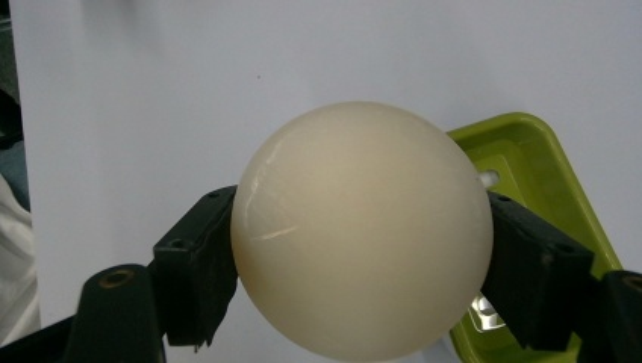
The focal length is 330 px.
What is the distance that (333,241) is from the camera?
0.226ft

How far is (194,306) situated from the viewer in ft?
0.212

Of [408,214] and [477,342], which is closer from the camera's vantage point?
[408,214]

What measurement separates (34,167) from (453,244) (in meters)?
0.279

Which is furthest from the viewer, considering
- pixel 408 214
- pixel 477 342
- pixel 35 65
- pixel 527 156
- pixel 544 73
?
pixel 35 65

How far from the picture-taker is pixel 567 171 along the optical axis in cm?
17.7

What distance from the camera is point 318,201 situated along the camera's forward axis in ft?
0.228

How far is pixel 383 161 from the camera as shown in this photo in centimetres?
7.0

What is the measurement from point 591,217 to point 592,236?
0.034 feet

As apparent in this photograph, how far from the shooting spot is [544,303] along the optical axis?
2.54 inches

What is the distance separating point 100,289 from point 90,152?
0.213 m

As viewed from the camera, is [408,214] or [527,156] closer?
[408,214]

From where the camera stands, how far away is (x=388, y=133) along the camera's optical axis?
72 millimetres

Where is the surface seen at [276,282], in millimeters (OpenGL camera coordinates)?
(-10, -22, -72)

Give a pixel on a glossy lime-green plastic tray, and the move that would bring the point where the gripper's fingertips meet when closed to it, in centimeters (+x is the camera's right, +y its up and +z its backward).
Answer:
(542, 174), offset (12.0, 1.0, -7.7)

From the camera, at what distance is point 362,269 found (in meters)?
0.069

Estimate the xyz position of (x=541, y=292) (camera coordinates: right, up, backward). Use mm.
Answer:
(44, -22, -64)

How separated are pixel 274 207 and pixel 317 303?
0.022 m
